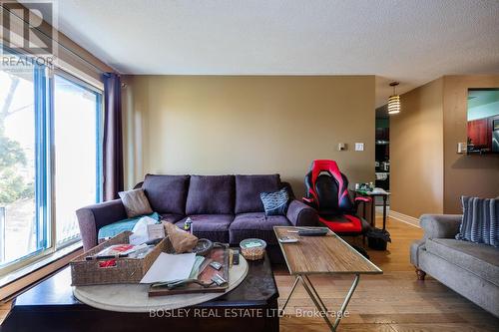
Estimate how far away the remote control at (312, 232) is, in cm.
152.0
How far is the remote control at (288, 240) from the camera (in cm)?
140.0
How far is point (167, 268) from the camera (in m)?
0.990
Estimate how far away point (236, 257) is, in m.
1.194
